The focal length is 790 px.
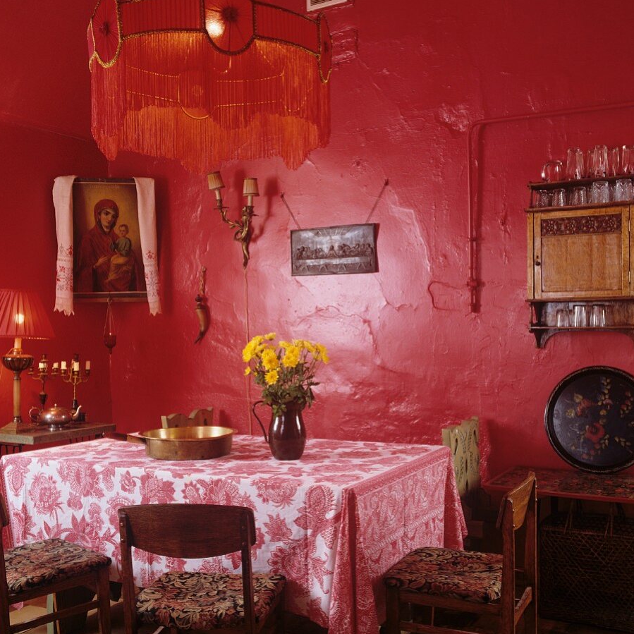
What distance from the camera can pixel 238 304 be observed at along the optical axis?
5.06m

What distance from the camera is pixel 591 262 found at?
12.5 ft

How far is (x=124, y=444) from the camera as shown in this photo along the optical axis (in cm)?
368

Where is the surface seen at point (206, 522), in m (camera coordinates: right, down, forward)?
(-0.33, 0.61, 2.35)

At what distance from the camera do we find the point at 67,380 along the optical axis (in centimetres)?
501

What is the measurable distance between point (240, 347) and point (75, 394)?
107cm

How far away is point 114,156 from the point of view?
3.12 metres

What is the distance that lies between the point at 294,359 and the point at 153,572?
98 cm

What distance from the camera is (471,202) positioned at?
426cm

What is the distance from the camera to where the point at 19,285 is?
191 inches

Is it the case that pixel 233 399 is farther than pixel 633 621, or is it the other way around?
pixel 233 399

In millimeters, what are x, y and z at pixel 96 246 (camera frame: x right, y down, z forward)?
(-1434, -460, 5138)

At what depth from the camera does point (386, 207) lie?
454 centimetres

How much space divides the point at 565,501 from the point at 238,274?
7.84 ft

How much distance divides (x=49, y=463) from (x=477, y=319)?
229 cm

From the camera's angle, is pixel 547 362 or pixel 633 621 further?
pixel 547 362

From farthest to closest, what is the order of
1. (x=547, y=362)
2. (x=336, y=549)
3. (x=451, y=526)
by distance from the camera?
(x=547, y=362)
(x=451, y=526)
(x=336, y=549)

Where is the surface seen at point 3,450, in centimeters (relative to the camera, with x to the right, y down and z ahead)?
(-181, 77, 458)

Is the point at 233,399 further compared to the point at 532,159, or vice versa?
the point at 233,399

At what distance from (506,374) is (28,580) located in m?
2.54

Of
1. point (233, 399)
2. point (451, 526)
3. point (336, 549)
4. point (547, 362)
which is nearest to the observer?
point (336, 549)

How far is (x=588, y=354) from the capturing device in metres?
3.99

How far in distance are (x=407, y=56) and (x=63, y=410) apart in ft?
9.28
